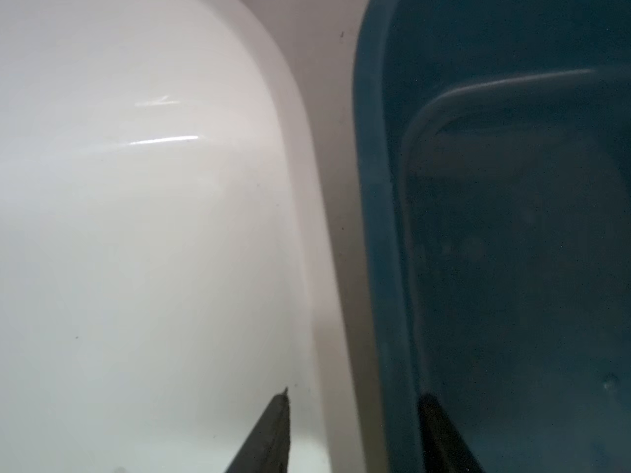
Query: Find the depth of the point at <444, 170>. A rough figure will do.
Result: The depth of the point at <444, 170> is 12 centimetres.
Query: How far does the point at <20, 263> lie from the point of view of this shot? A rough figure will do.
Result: The camera sees the point at <20, 263> at a depth of 13 centimetres.
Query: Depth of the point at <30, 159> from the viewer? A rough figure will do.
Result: Along the camera's viewing axis, the point at <30, 159> is 13 centimetres out.
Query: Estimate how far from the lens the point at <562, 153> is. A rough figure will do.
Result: Measured from the camera, the point at <562, 153> is 12 centimetres away.
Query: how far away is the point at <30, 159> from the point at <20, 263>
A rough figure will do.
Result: The straight-line distance between the point at <20, 263> and the point at <30, 159> is 3 centimetres.
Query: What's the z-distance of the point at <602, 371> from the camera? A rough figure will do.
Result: Along the camera's viewing axis, the point at <602, 371> is 11 centimetres out.
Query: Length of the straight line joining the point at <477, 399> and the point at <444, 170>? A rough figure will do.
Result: The actual distance between the point at <477, 399> and the point at <444, 170> is close to 8 centimetres.
